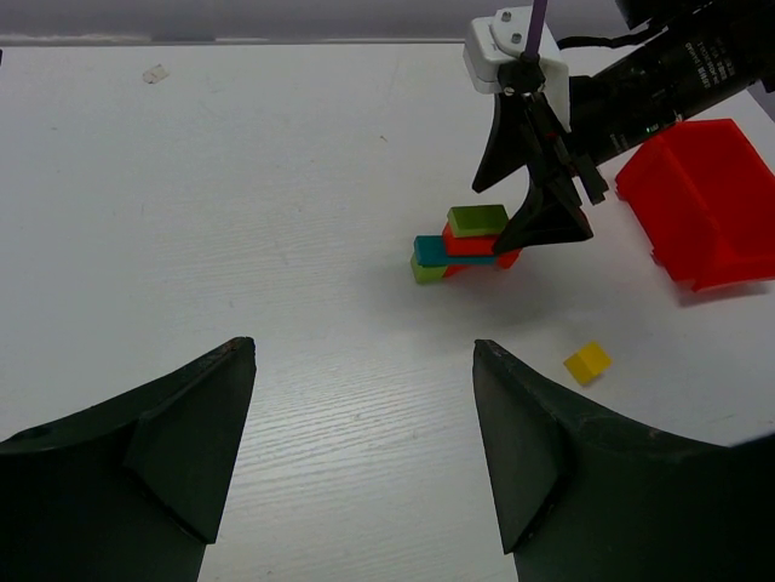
The teal block at (429, 247) on the left side of the tool? Write 1 for yes and 0 for no.
Answer: 0
Fingertips: closer than 6 in to the yellow cube? Write 1 for yes and 0 for no.
Answer: 0
Camera-to-teal block at (429, 247) range? Round it. Use a full sentence.
Answer: The picture puts the teal block at (429, 247) at a depth of 17 in.
